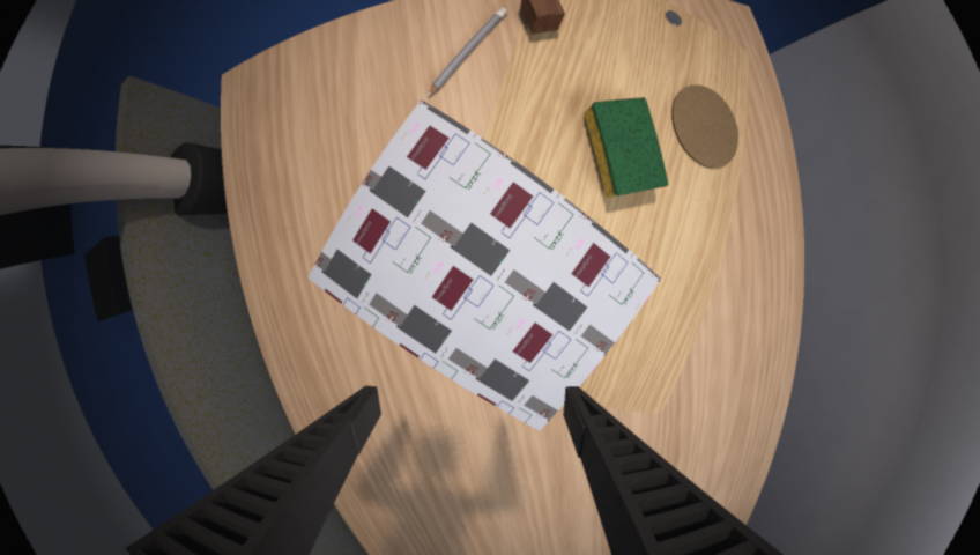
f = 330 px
1. What planar nudge makes the fingers point straight at the sponge located at [625, 146] (cm)? Return JSON. Use signs: + is right and down.
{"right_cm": 12.7, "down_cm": -14.5}
2. In order to align with the block located at [542, 15], should the arm translate left or right? Return JSON.
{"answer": "right"}
3. How far is the sheet of paper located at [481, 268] beyond where the jaws currently end, along the gripper axis (cm)? Return JSON.
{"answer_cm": 18.4}
